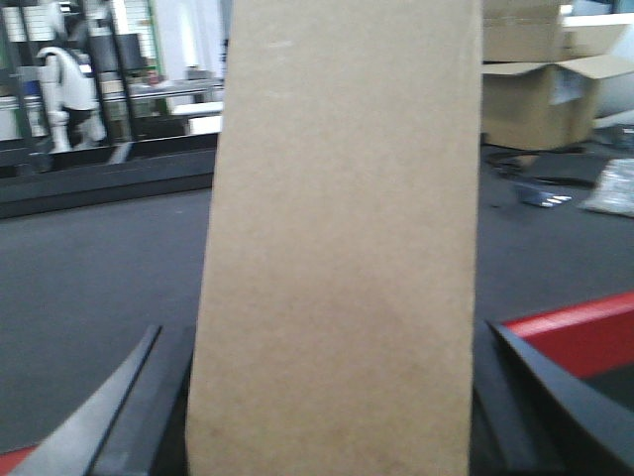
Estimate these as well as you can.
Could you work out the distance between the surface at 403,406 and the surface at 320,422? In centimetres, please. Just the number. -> 1.5
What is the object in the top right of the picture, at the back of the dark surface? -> It is an open cardboard box.
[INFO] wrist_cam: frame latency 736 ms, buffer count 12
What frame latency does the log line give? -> 736 ms
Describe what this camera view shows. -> A plain brown object, which looks like cardboard, fills the middle of the view between two dark gripper fingers. Behind it is a dark grey surface with a red strip along its near edge. Farther back there are an open box, some cables and a blurry room with white equipment.
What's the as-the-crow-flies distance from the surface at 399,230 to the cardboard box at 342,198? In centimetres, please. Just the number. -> 1.2
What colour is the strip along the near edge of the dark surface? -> Red
